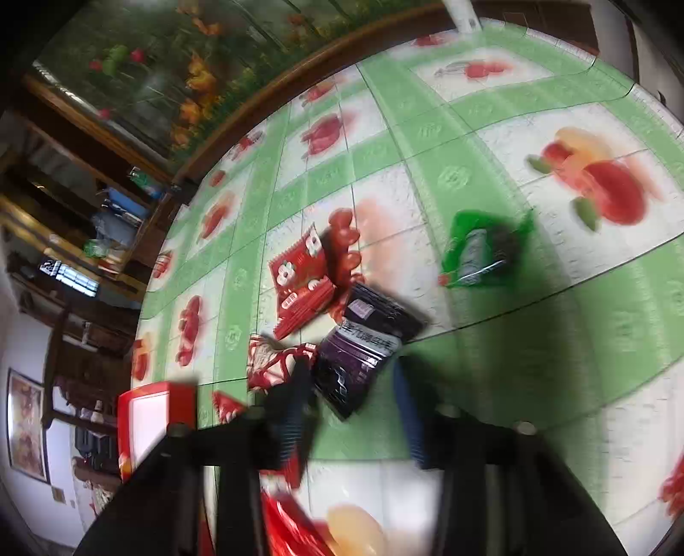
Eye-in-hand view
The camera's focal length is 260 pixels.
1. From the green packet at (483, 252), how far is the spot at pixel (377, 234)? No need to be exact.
76 millimetres.
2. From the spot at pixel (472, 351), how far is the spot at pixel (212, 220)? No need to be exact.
390 millimetres.
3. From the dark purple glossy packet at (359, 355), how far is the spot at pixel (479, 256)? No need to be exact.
72 millimetres.
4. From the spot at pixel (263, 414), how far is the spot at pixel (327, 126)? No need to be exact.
316 millimetres.
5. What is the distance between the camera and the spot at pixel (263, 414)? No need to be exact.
78 millimetres.
